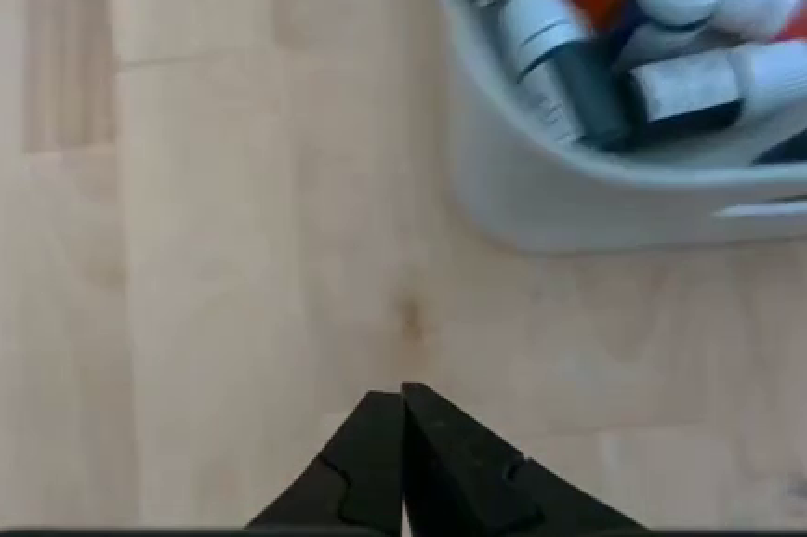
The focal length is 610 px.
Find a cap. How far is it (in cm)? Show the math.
Position in the image: (781, 69)
Edges: (784, 41), (797, 99)
Apparent span = √((797 − 784)² + (99 − 41)²) = 59 px
Physical span ≈ 1.4 cm
Distance = focal length × physical span / apparent span = 610 × 1.4 / 59 = 14.5 cm
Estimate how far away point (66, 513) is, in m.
0.152
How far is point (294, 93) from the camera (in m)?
0.157
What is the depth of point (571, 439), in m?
0.142
